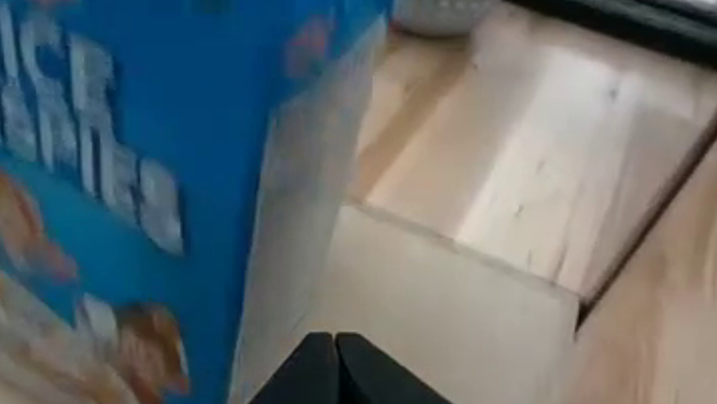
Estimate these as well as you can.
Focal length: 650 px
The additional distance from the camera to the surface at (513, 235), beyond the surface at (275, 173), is 0.23 meters.
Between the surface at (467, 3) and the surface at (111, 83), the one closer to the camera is the surface at (111, 83).
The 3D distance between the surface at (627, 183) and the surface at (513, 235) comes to 0.09 meters.
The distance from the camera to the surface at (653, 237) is 0.33 meters.
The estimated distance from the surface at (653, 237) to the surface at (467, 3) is 0.19 meters.
